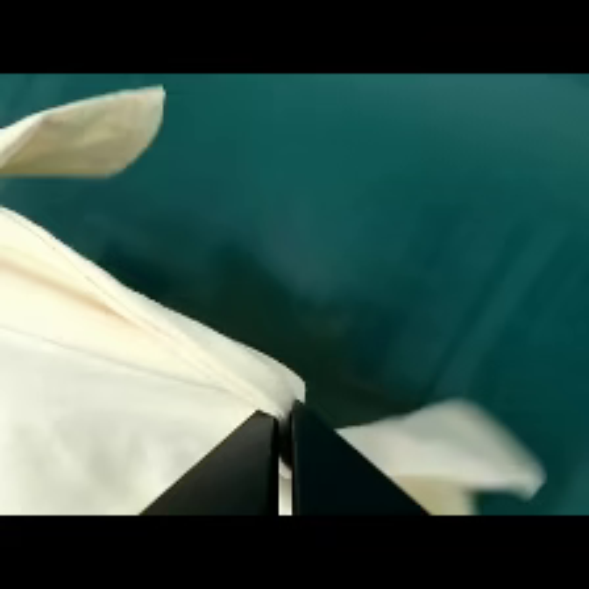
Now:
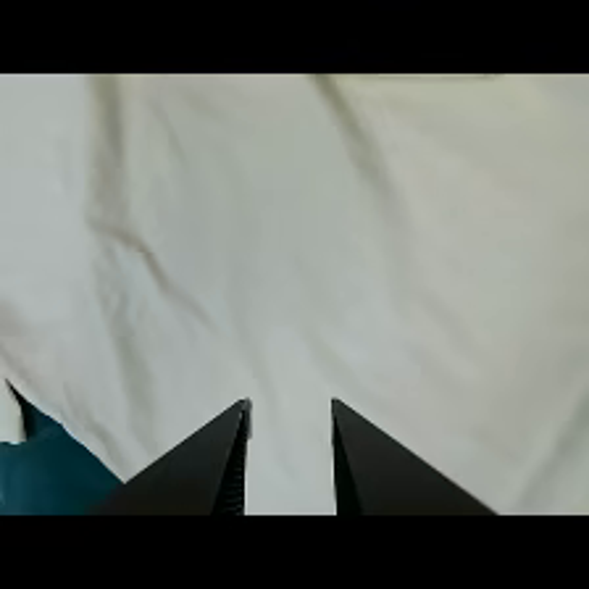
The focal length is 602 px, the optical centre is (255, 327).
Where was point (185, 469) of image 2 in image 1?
on the gripper
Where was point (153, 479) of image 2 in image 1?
on the gripper
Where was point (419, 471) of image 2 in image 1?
on the gripper
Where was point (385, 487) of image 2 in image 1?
on the gripper
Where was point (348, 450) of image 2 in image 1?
on the gripper
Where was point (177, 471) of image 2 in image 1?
on the gripper
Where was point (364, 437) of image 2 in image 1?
on the gripper
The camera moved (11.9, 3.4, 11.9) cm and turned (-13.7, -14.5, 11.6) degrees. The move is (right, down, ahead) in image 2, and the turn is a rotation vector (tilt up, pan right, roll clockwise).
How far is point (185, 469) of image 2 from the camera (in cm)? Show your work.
In image 1: it moves with the camera, so can't triangulate
Estimated depth ≈ 12.1 cm
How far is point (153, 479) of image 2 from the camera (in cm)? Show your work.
In image 1: it moves with the camera, so can't triangulate
Estimated depth ≈ 11.6 cm
